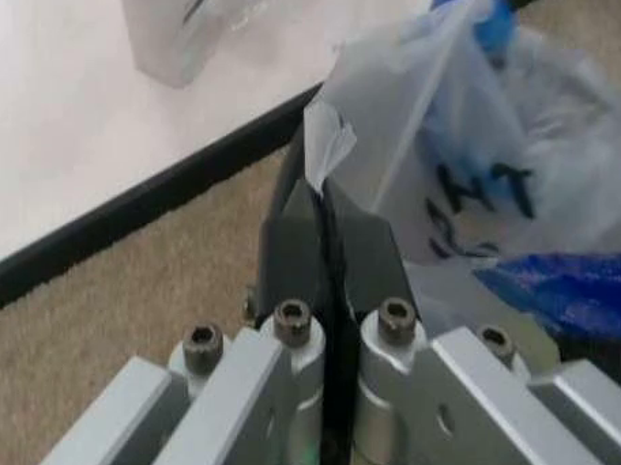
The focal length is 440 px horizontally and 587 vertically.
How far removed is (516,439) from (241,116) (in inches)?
18.75

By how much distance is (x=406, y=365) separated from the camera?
3.48 inches

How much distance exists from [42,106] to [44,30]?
0.192 feet

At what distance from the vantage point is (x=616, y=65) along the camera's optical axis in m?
0.631

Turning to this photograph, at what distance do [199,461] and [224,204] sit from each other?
0.488 meters

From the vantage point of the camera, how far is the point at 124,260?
504 mm

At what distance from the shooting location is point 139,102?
1.394ft

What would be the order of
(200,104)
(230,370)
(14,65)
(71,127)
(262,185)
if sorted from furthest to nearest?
(262,185)
(200,104)
(71,127)
(14,65)
(230,370)

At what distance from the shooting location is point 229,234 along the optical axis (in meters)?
0.523

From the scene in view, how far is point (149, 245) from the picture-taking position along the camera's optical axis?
514 mm

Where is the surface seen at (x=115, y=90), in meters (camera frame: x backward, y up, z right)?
(-0.402, 0.101, -0.185)

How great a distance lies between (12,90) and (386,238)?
1.212 ft

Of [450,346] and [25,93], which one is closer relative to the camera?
[450,346]

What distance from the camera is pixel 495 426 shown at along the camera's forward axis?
0.224 ft

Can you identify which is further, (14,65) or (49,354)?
(49,354)

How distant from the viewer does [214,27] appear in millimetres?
359

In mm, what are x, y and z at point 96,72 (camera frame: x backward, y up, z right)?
(-382, 109, -195)
